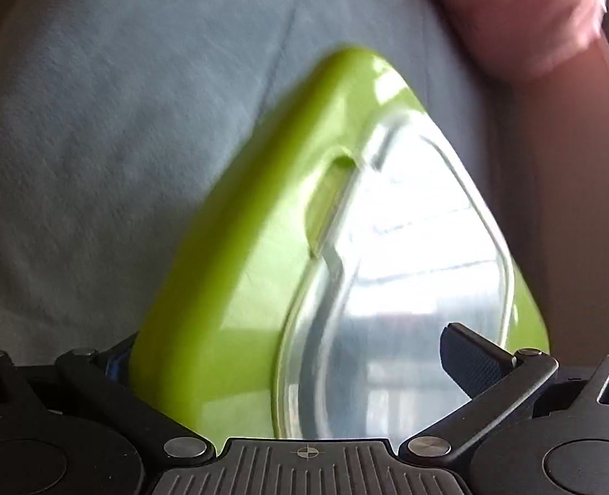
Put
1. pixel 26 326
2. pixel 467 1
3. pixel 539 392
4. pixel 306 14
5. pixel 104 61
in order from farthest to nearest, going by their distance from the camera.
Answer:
pixel 467 1, pixel 306 14, pixel 104 61, pixel 26 326, pixel 539 392

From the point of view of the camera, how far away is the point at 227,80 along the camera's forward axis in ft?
0.980

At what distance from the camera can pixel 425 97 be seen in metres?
0.580

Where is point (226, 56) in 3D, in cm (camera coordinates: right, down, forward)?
(-6.3, -15.0, 29.9)

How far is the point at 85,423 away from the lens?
0.217 feet

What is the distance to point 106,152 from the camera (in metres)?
0.221

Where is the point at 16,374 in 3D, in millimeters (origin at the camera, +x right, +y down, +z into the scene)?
(-68, 31, 77)

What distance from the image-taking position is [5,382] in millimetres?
73

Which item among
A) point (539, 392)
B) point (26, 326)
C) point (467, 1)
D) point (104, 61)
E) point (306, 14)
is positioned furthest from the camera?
point (467, 1)

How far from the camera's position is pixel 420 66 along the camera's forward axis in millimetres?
590

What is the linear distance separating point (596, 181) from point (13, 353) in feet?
2.927

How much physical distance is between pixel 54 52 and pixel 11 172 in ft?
0.259

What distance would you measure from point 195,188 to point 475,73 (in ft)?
2.530

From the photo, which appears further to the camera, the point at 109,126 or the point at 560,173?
the point at 560,173

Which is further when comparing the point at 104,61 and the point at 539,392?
the point at 104,61

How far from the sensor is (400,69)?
0.537 meters

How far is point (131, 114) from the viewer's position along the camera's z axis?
0.770ft

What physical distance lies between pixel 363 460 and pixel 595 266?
77.5 cm

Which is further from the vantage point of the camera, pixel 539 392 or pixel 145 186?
pixel 145 186

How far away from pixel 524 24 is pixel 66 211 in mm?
764

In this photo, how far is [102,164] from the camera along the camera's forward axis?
21.8 centimetres

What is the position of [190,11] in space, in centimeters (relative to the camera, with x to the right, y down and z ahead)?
(-8.9, -18.2, 27.5)

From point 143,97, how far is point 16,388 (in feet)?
0.710
